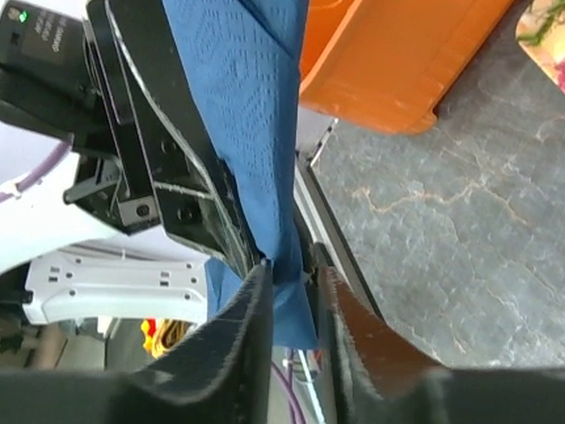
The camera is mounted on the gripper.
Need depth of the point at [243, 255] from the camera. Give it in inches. I'd estimate 6.8 in.
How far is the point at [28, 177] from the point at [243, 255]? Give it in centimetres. Looks like 27.6 cm.
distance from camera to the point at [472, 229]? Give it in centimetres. Somewhere near 47.3 cm.
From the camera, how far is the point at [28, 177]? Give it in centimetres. 38.4 cm from the camera.
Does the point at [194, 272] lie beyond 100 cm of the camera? no
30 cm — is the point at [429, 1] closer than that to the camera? no
